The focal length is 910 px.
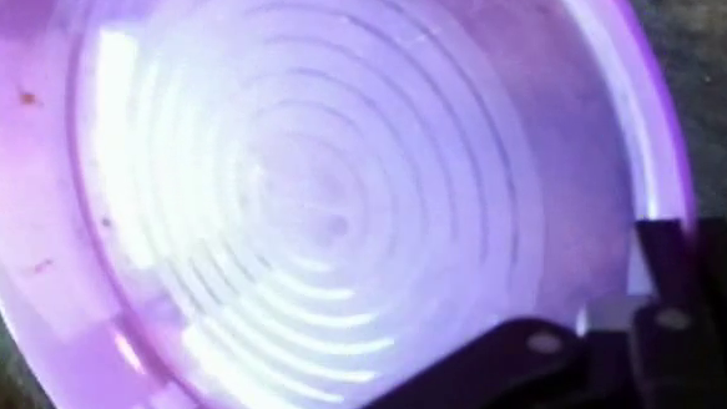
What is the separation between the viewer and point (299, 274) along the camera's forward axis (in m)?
0.212

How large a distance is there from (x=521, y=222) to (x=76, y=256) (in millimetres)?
119

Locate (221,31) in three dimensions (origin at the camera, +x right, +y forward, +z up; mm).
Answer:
(-29, 202, 37)

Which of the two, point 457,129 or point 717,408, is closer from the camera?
point 717,408

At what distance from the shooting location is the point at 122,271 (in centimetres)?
24.2

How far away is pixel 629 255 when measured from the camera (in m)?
0.153

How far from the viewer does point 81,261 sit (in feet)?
0.792

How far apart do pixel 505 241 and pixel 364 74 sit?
0.044 metres

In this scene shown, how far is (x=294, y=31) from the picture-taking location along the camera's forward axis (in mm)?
191

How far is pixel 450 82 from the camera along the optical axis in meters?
0.176

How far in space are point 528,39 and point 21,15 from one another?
11.7cm

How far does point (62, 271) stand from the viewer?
240 mm

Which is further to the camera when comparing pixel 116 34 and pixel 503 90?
pixel 116 34

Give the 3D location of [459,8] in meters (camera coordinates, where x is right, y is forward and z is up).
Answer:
(0.018, 0.171, 0.037)

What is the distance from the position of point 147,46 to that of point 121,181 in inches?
1.45

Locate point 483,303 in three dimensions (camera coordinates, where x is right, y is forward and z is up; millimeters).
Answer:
(25, 187, -20)

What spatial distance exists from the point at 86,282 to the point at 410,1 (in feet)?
0.384

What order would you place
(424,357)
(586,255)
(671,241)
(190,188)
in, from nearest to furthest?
(671,241), (586,255), (424,357), (190,188)

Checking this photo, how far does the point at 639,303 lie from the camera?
0.136 metres

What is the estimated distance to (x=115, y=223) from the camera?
0.784 feet

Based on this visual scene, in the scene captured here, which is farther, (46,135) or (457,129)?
(46,135)

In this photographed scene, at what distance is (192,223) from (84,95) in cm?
3.9

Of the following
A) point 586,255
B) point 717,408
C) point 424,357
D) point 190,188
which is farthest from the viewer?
point 190,188
